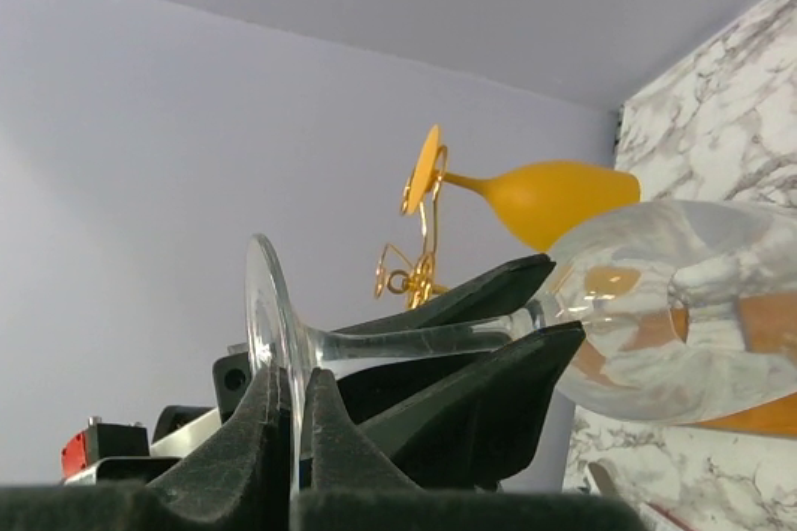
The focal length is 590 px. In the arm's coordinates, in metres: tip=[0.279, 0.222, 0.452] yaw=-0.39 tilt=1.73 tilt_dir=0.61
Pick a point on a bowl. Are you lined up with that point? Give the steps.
Bowl: at (678, 317)
Where the gripper would land if it went straight down: right of the picture
Offset right in the picture ≈ 0.036 m (as if seen from straight overhead; perspective puts the point's pixel left of the landing spot)
Offset up in the picture ≈ 0.038 m
Picture right, in the arm's axes = (cos(yaw), sin(yaw)) = (cos(-0.39), sin(-0.39)) = (0.925, -0.380)
Picture up, in the arm's axes = (-sin(yaw), cos(yaw)) = (0.380, 0.925)
Move = offset right × picture right + offset up × picture up = 0.036 × (0.925, -0.380) + 0.038 × (0.380, 0.925) = (0.048, 0.021) m
Goal = tip + move = (0.279, 0.222) + (0.048, 0.021) = (0.327, 0.243) m
Distance to move = √(0.048² + 0.021²) = 0.052 m
Lined up (within 0.02 m)? 0.052 ≥ 0.02, so no
